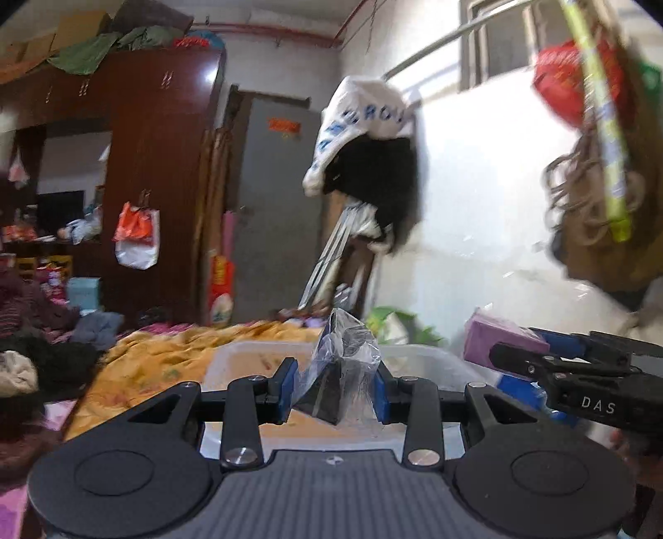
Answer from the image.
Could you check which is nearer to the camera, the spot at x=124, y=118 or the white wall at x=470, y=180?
The white wall at x=470, y=180
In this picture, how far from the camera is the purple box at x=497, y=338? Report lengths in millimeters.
194 millimeters
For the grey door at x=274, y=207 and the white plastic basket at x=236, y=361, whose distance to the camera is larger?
The grey door
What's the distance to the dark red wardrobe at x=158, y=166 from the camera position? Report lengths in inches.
73.6 inches
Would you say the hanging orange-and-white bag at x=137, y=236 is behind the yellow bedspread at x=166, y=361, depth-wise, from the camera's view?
Yes
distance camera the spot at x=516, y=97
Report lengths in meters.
0.708 meters
